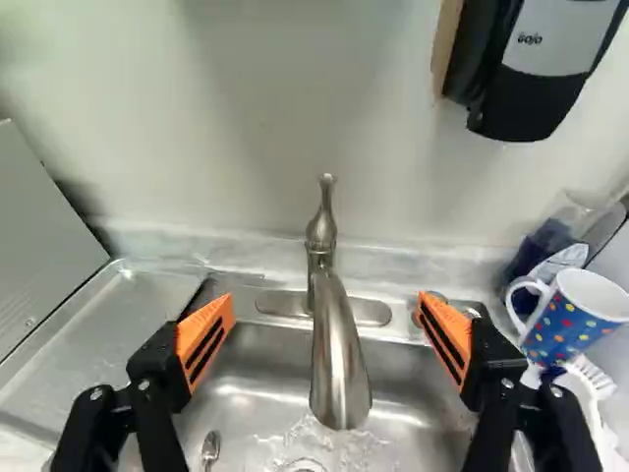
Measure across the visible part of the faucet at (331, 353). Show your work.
Actual span ≈ 23.7 cm
Opposite edges: (309, 222), (345, 429)
Span in the image = √((345 − 309)² + (429 − 222)²) = 210 px
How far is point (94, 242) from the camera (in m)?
0.481
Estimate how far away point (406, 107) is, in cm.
31.6
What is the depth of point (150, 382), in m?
0.103
